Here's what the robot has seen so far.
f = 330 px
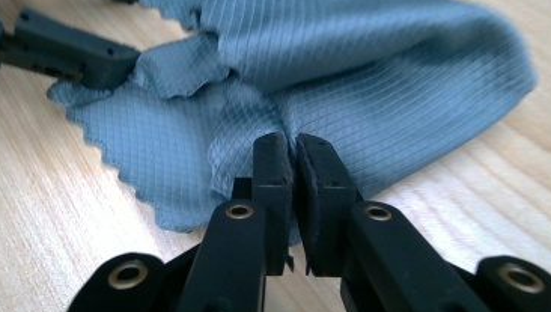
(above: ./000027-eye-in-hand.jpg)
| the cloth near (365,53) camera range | 5 in. |
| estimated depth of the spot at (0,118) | 5 in. |
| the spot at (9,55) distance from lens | 4 in. |
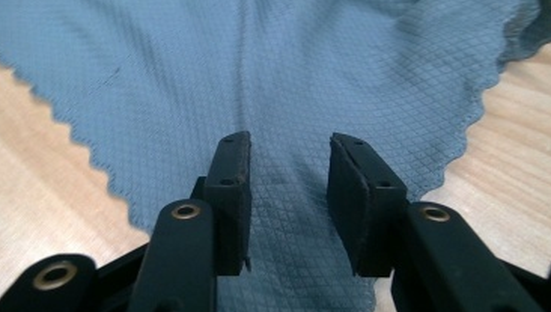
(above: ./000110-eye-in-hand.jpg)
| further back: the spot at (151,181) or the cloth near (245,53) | The cloth near (245,53). |
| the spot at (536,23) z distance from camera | 5 in. |
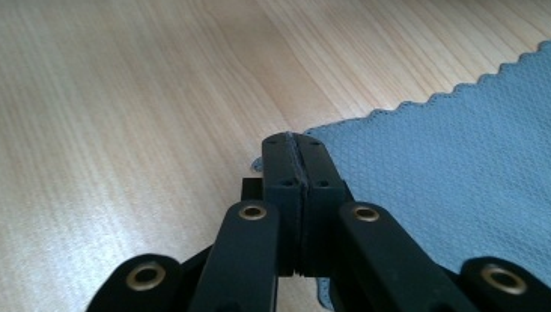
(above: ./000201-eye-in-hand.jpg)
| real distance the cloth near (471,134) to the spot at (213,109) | 4 in. |
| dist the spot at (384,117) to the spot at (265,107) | 2 in. |
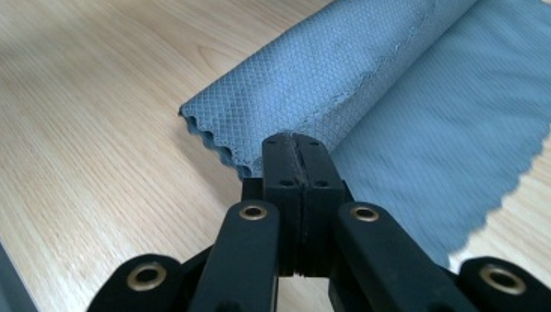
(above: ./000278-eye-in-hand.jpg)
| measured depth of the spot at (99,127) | 7 in. |
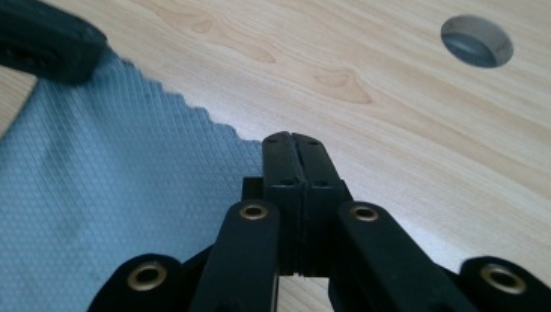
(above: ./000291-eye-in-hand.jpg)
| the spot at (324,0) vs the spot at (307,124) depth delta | 2 in. |
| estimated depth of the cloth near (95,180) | 6 in. |
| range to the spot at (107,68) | 5 in. |
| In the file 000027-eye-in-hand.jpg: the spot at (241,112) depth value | 4 in. |
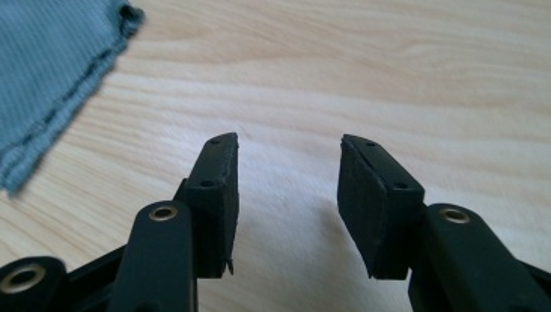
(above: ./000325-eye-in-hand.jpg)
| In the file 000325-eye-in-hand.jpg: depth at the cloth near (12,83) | 6 in. |
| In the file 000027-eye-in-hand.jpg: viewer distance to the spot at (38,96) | 5 in. |
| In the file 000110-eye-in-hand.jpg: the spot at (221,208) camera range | 3 in. |
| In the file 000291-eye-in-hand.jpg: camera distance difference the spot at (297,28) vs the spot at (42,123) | 4 in. |
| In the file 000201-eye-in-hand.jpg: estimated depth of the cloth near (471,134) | 5 in. |
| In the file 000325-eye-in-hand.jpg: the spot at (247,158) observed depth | 5 in. |
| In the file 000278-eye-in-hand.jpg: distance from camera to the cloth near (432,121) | 7 in. |
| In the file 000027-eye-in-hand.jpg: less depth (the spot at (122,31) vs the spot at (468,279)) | The spot at (468,279). |
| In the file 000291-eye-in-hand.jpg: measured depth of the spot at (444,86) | 8 in. |
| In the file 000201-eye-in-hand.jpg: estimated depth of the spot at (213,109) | 5 in. |
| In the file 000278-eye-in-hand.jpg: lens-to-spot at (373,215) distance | 3 in. |
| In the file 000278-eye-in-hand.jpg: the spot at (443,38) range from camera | 8 in. |
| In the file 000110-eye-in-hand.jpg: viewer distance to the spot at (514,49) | 5 in. |
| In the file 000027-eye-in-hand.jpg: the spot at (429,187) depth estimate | 5 in. |
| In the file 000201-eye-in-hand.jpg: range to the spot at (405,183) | 5 in. |
